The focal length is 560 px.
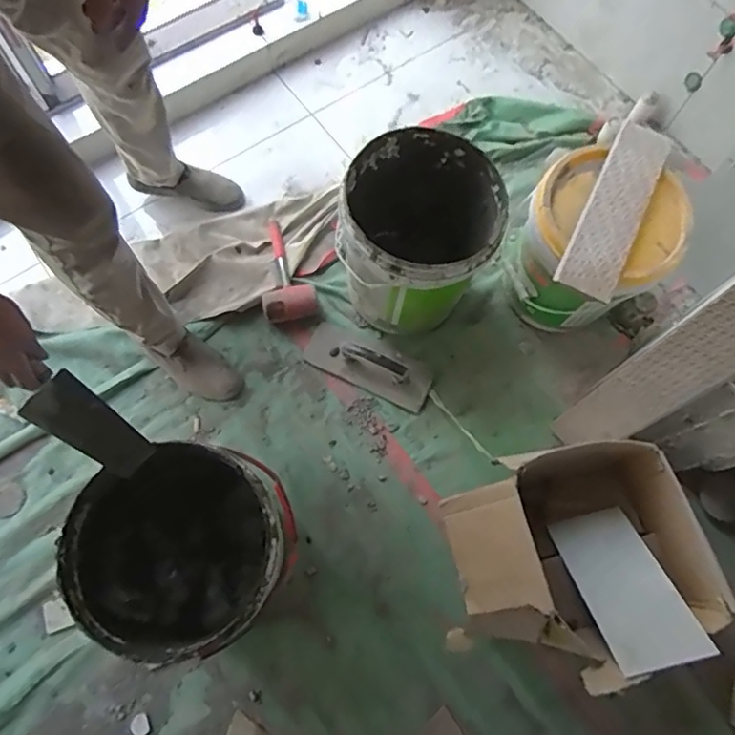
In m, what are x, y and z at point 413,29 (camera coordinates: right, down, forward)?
(0.139, -1.013, 1.683)

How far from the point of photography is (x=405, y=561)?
1.15m

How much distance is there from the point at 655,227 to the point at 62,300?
1.33 metres

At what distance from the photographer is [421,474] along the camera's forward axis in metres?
1.21

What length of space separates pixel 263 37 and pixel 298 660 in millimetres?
1570

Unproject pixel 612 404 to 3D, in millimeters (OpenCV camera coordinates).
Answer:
(473, 71, 1086)

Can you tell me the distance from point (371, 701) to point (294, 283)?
0.91 m

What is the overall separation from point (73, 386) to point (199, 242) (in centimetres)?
69.6

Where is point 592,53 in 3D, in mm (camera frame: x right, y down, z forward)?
(658, -917, 1645)

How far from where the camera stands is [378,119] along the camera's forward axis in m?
1.60

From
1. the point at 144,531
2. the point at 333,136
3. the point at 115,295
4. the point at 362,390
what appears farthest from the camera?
the point at 333,136

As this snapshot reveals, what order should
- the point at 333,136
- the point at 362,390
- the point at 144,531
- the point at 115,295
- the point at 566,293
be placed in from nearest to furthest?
the point at 144,531, the point at 115,295, the point at 566,293, the point at 362,390, the point at 333,136

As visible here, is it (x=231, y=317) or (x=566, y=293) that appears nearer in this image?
(x=566, y=293)

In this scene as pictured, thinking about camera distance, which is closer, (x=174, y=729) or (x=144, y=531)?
(x=144, y=531)

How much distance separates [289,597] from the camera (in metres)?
1.13

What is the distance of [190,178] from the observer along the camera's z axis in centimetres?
141.1

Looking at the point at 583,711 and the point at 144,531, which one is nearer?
the point at 144,531

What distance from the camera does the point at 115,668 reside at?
110.1 centimetres

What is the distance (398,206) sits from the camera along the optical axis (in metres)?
1.34

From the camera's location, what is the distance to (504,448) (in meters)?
1.24

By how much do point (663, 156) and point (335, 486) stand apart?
94.6 centimetres

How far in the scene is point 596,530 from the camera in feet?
3.77

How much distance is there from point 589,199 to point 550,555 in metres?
0.71
